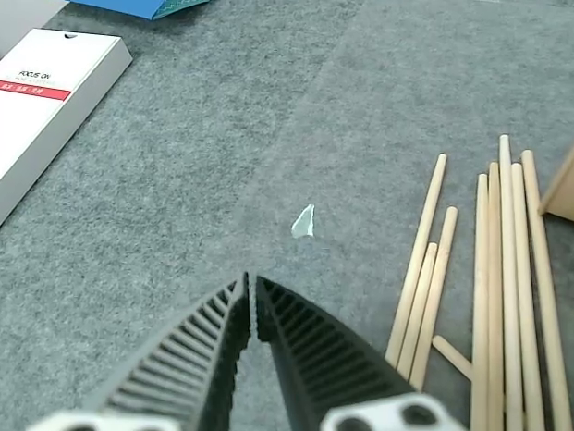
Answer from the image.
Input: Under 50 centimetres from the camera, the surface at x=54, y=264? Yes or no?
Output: yes
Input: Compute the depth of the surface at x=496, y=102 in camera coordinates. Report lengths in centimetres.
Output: 25.6 centimetres
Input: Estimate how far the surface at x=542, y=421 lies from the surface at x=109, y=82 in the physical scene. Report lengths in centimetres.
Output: 33.8 centimetres
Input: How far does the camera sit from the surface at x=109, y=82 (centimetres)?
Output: 32.3 centimetres
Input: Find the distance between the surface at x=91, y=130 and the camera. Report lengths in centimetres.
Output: 30.2 centimetres
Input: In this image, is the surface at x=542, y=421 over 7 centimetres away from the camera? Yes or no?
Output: yes
